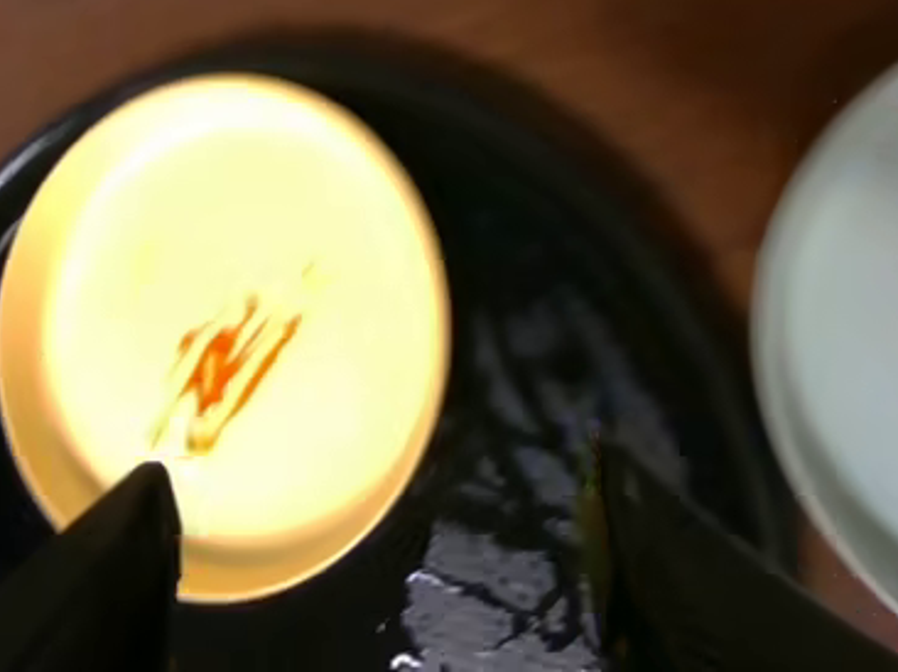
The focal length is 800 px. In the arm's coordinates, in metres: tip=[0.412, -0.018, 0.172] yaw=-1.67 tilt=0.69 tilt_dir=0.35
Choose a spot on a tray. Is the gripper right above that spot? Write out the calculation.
Tray: at (550, 405)
Where the gripper would land: (548, 428)
Error right in the picture ≈ 0.001 m
Error up in the picture ≈ 0.008 m
Picture right, in the arm's axes = (cos(yaw), sin(yaw)) = (cos(-1.67), sin(-1.67)) = (-0.099, -0.995)
Picture up, in the arm's axes = (-sin(yaw), cos(yaw)) = (0.995, -0.099)
Move = error right · picture right + error up · picture up = 0.001 · (-0.099, -0.995) + 0.008 · (0.995, -0.099) = (0.008, -0.002) m
Goal = tip + move = (0.412, -0.018) + (0.008, -0.002) = (0.420, -0.020) m
Distance to move = √(0.008² + (-0.002)²) = 0.008 m
Lined up (within 0.02 m)? 0.008 < 0.02, so yes
